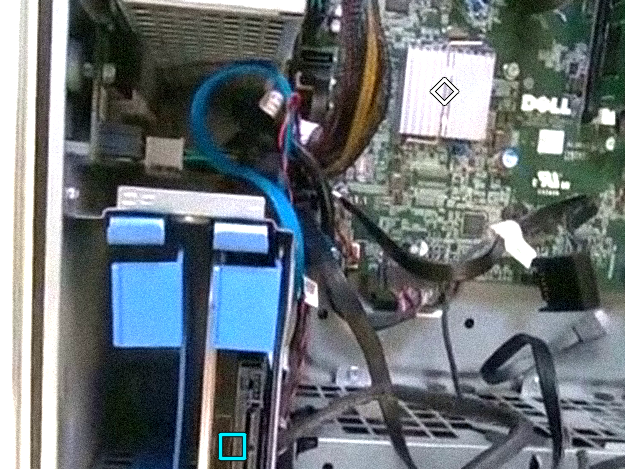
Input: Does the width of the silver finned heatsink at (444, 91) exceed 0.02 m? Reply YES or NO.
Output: YES
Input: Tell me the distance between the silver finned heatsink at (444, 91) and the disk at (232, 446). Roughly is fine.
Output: 0.21 m
